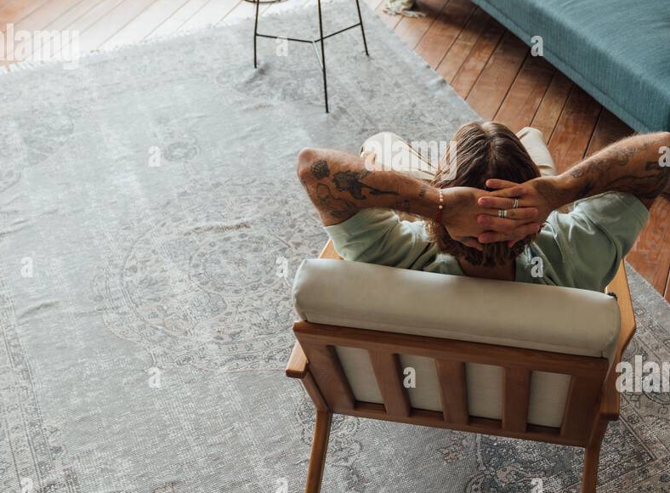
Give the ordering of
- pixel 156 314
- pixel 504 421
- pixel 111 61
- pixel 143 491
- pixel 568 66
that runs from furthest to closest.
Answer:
pixel 111 61 → pixel 568 66 → pixel 156 314 → pixel 143 491 → pixel 504 421

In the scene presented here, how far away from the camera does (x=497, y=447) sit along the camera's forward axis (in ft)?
6.76

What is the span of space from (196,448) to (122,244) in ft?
2.65

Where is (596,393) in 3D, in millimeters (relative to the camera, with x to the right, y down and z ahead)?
(450, 254, 1446)

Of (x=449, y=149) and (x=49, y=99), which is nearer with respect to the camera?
(x=449, y=149)

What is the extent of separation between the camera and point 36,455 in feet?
7.11

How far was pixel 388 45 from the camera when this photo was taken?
348cm

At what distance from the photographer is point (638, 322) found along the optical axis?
231 centimetres

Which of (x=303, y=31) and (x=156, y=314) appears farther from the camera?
(x=303, y=31)

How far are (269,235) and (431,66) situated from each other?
113cm

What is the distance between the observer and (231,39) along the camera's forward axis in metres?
3.58

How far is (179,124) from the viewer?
3146 millimetres

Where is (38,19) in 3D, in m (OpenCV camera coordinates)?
(-1.31, -1.01, 3.84)

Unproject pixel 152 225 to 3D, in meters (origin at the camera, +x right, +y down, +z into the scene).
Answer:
(-0.57, -0.07, 2.75)

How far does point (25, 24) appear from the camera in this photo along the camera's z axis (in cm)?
380

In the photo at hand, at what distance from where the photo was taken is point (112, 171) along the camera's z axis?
2.97m

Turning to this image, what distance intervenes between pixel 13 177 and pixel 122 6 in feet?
4.18

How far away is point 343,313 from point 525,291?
305 mm

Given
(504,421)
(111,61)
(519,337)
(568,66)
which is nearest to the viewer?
(519,337)

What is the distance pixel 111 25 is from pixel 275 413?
225 cm

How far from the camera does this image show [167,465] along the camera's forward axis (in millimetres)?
2114

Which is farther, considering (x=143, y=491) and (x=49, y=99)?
(x=49, y=99)

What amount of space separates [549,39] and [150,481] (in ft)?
6.48
